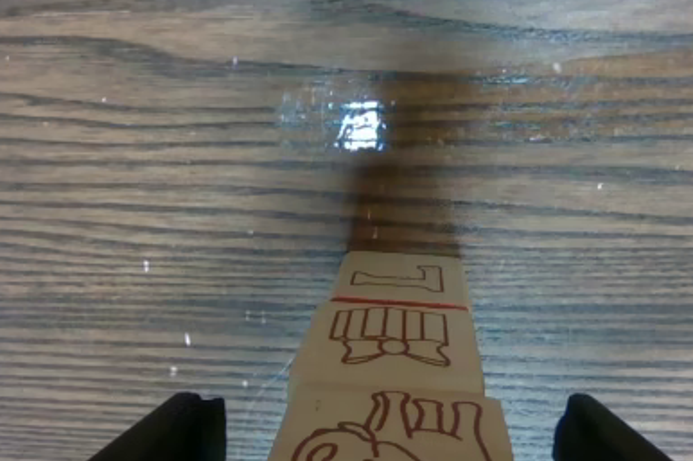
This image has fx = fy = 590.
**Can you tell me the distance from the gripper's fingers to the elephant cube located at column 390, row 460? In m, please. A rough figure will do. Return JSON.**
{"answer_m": 0.03}

